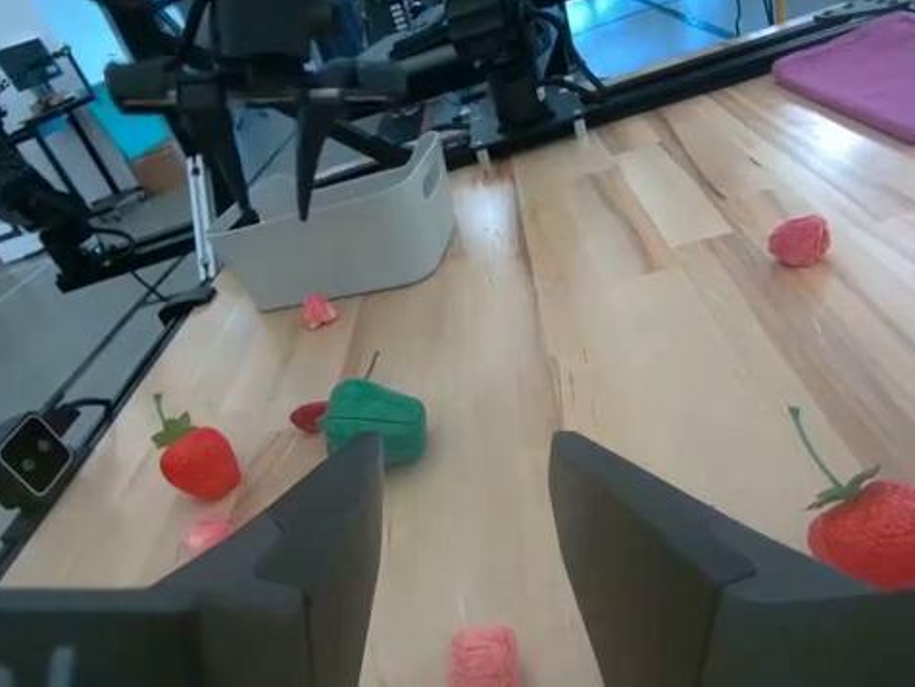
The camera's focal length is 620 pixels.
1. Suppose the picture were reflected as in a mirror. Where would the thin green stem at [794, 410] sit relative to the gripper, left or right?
left
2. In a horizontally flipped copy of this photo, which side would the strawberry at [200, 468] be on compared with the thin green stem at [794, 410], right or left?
right
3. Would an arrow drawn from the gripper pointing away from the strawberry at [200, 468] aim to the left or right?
right
